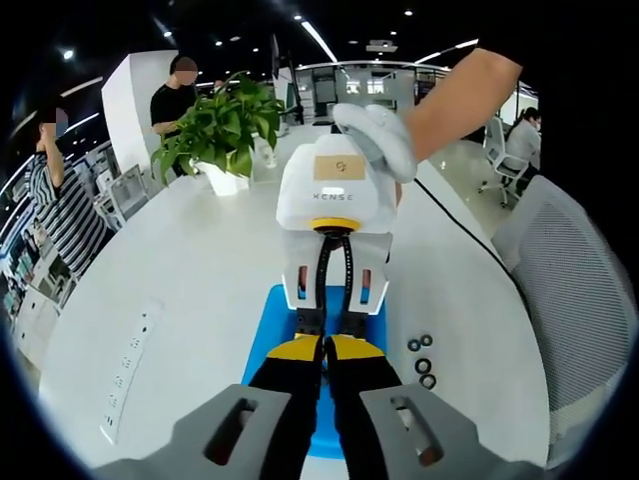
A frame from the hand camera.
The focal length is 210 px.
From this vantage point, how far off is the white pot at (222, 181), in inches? About 21.5 inches
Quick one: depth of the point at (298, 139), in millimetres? About 1039 millimetres
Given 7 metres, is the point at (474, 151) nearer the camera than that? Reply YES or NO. YES
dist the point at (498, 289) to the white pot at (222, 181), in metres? About 0.684 metres
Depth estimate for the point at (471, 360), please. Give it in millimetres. About 164 millimetres
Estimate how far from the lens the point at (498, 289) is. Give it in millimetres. About 223 millimetres
